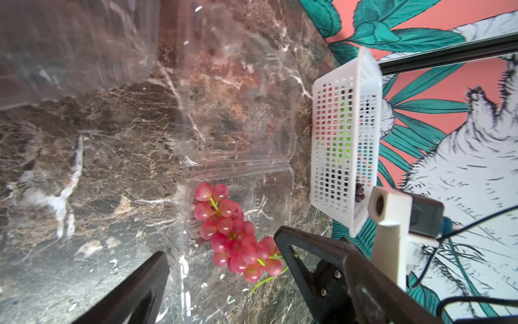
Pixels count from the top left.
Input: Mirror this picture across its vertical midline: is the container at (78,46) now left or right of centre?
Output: Right
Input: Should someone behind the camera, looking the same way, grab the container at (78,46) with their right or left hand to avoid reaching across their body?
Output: Left
